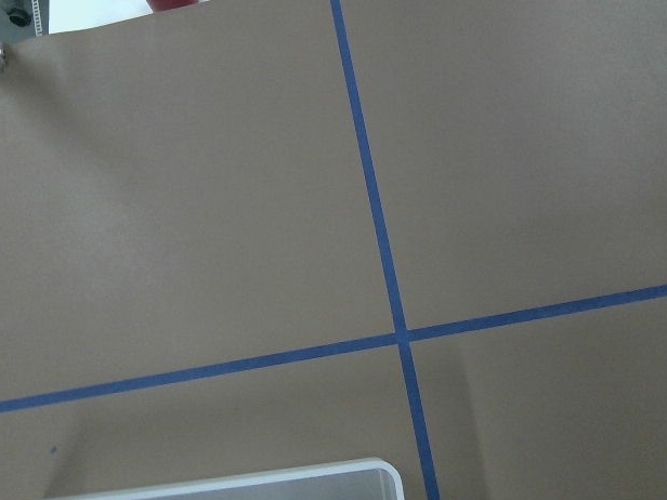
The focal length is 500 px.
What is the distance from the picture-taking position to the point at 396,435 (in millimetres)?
409

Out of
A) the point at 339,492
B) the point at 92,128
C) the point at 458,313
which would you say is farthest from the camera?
the point at 92,128

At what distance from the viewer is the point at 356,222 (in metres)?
0.464

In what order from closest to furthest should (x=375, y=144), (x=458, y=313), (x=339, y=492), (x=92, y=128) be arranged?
(x=339, y=492) < (x=458, y=313) < (x=375, y=144) < (x=92, y=128)

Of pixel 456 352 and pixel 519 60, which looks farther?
pixel 519 60

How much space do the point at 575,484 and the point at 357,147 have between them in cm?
33.9

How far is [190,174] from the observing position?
19.57 inches

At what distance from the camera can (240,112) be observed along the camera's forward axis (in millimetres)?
510

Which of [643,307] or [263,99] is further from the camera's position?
[263,99]

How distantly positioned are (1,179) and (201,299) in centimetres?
25.9

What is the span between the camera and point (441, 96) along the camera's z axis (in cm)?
49.0

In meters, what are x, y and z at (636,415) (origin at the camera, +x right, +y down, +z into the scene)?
(0.238, 0.130, 0.392)

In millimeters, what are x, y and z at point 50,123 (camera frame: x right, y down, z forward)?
(-298, -133, 533)

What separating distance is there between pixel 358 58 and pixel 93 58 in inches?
11.38

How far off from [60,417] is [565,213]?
48.2 centimetres

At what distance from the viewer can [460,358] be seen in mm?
420

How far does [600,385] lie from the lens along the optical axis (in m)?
0.402

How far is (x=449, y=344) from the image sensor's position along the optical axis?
0.424 meters

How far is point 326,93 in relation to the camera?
0.505 m

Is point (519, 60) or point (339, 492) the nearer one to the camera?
point (339, 492)

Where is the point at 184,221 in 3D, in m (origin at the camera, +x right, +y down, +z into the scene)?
(-0.143, -0.027, 0.484)

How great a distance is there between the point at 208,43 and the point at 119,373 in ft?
1.137

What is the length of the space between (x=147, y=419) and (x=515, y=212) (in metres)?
0.371
